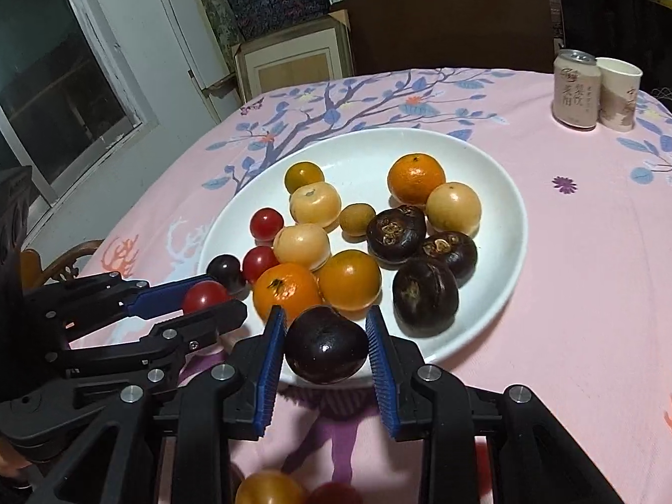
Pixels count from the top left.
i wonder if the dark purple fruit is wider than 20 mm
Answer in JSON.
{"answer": true}
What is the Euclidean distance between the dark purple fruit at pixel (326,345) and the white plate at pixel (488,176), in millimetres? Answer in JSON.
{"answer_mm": 195}
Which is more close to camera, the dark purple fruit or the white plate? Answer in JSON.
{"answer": "dark purple fruit"}
